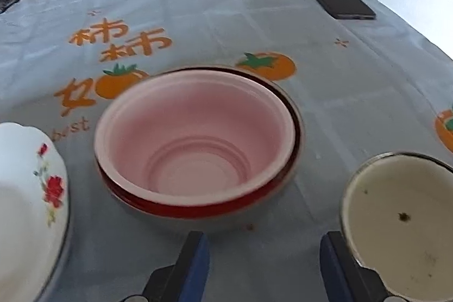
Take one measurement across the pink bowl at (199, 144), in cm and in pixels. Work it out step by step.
True size ≈ 11.4 cm
Opposite edges: (94, 140), (295, 134)
Size in pixels = √((295 − 94)² + (140 − 134)²) = 201 px
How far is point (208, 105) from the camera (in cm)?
23.0
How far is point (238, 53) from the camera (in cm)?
35.3
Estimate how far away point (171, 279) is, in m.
0.089
